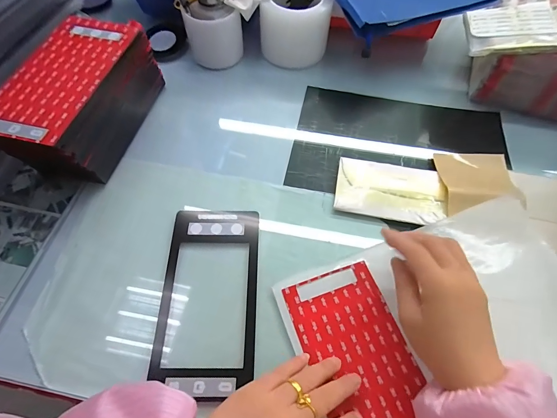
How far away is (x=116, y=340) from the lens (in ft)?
1.101

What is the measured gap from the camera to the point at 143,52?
1.356ft

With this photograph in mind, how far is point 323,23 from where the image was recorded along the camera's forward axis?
1.590 feet

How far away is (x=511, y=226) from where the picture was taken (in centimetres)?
36.5

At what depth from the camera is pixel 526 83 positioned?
1.440 feet

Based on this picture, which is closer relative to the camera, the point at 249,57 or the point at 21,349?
the point at 21,349

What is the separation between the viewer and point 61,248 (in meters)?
0.362

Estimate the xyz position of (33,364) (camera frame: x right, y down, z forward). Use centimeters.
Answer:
(-23.8, 15.2, 30.1)

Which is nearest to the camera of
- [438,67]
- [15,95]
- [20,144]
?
[15,95]

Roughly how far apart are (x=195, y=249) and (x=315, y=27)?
1.277 ft

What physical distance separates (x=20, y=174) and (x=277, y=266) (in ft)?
1.175

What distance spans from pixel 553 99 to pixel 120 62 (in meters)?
0.588

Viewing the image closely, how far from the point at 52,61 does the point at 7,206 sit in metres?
0.187

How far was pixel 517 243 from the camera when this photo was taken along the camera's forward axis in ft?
1.163

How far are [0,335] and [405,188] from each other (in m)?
0.475

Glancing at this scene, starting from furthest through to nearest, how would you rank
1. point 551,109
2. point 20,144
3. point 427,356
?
point 551,109 > point 20,144 > point 427,356

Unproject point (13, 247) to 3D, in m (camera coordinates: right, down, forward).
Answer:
(-0.308, 0.045, 0.358)

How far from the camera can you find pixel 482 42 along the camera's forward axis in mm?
412

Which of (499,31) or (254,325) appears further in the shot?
(499,31)

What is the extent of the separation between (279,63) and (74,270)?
44.6 centimetres

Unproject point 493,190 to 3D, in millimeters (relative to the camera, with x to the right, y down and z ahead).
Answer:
(264, -23, 380)

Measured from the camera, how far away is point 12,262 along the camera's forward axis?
1.157ft

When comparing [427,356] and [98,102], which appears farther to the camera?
[98,102]
